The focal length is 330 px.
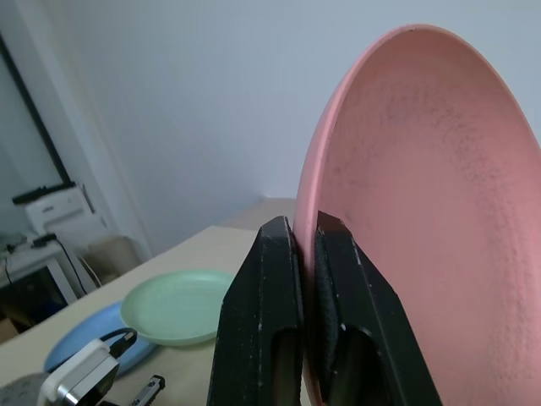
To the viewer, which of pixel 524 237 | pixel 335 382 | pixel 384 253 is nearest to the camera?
pixel 335 382

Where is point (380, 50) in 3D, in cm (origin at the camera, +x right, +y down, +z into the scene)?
(4.0, -5.3, 11.6)

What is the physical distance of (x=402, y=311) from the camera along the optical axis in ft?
0.207

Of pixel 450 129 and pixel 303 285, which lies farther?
pixel 450 129

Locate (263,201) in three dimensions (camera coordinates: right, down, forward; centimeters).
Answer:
(-0.9, -0.2, 94.7)

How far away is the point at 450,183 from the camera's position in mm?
164

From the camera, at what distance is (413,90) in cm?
14.2

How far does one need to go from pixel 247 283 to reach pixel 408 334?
0.032m

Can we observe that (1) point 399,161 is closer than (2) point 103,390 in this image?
Yes

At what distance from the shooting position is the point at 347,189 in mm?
118

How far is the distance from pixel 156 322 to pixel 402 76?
0.478 meters

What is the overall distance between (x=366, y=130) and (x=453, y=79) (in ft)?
0.211

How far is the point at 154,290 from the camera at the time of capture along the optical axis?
1.801 ft

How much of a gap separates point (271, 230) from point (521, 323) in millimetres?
159

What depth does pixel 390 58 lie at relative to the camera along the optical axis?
0.125m

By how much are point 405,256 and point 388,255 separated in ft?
0.040

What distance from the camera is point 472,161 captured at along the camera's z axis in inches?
6.76

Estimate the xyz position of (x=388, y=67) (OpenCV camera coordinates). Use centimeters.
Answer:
(4.6, -5.1, 12.6)

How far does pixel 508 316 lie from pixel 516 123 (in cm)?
9.9

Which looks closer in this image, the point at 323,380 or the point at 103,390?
the point at 323,380

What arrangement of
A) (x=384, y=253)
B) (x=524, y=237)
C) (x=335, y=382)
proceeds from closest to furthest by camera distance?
(x=335, y=382), (x=384, y=253), (x=524, y=237)

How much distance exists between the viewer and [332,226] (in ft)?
0.256

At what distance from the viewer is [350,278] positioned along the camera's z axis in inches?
2.60
